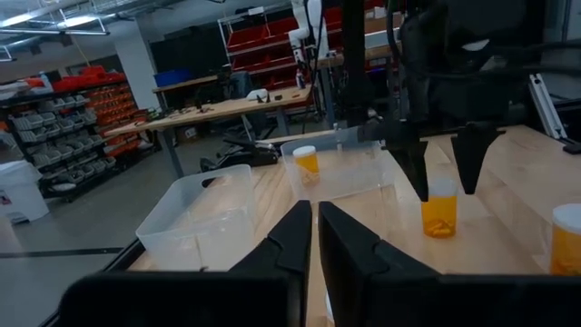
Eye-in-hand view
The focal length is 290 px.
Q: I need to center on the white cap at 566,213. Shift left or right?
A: right
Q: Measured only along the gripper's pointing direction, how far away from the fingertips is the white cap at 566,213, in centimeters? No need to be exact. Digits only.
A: 15
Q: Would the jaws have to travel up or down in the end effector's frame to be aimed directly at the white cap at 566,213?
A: down
